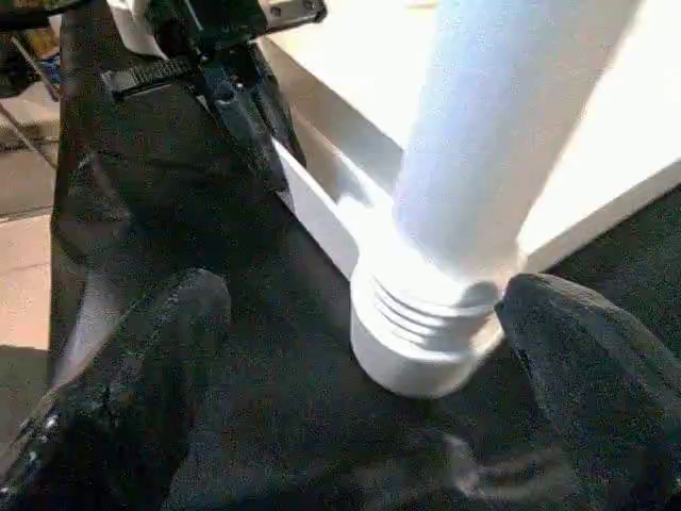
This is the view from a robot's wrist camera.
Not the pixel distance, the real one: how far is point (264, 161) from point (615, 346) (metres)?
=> 0.179 metres
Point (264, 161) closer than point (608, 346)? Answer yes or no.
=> no
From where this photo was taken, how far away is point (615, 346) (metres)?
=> 0.068 metres
